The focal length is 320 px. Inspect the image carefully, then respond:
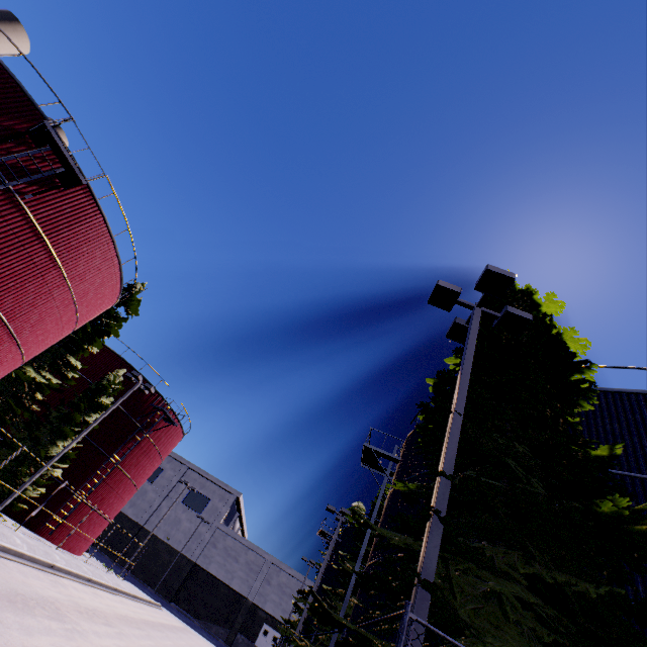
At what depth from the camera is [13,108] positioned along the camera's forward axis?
1366cm

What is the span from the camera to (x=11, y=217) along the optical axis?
1374 centimetres

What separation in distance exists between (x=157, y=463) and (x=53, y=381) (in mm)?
14533

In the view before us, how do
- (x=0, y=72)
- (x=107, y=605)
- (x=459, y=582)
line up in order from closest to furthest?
(x=459, y=582)
(x=0, y=72)
(x=107, y=605)

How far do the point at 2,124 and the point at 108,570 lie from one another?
35.6 meters

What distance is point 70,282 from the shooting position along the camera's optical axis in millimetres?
16953

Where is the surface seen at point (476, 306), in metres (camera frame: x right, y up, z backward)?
(3.97, 0.43, -8.38)

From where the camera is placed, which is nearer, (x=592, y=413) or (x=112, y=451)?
(x=592, y=413)

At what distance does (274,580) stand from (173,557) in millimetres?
15377

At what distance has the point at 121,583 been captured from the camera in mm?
30547

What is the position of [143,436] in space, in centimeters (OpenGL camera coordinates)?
(-1617, -1010, -2898)

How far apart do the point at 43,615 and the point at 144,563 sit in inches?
1912

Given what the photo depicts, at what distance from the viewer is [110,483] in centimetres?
2725

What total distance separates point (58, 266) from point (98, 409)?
41.2 ft

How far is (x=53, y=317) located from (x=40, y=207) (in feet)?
19.3

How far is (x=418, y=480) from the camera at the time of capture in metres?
13.0

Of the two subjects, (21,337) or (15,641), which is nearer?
(15,641)

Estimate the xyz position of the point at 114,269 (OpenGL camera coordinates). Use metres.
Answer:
(-12.40, 3.21, -19.22)

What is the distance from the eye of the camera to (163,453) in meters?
32.7

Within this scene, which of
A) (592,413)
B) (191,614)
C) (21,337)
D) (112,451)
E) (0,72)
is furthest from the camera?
(191,614)

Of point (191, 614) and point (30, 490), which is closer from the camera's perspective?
point (30, 490)

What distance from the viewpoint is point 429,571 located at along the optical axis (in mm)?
4258

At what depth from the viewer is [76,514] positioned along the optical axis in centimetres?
2509
